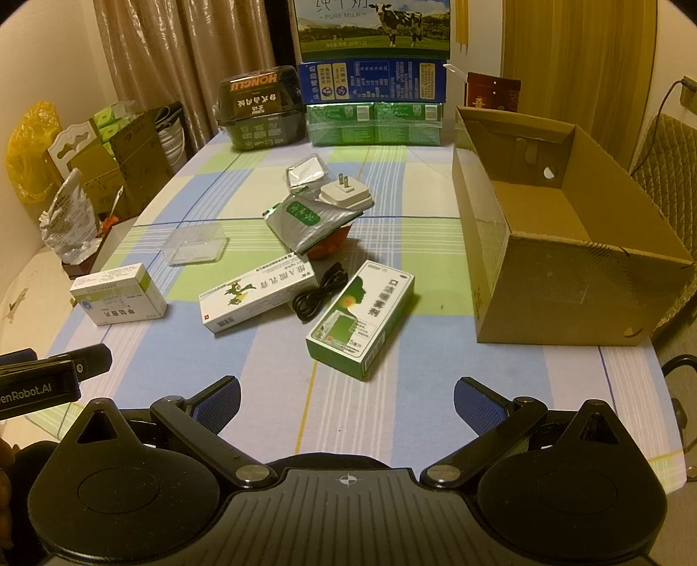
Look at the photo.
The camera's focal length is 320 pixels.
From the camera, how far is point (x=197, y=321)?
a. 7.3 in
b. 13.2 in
b
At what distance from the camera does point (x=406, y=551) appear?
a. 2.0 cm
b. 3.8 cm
b
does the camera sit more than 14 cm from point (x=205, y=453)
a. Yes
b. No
b
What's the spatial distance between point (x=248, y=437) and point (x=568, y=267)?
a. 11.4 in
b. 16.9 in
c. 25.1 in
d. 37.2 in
a
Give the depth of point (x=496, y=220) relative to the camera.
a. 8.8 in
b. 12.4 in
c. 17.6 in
a
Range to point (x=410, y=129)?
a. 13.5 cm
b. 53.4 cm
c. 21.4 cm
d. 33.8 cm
b
